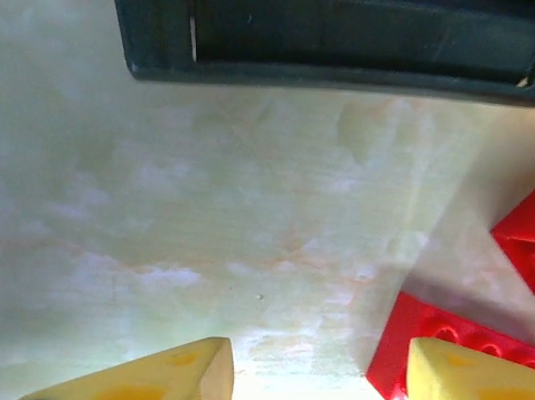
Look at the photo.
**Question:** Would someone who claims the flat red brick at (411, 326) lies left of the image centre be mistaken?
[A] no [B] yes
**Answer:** B

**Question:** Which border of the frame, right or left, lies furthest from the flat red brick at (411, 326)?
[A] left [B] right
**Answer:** A

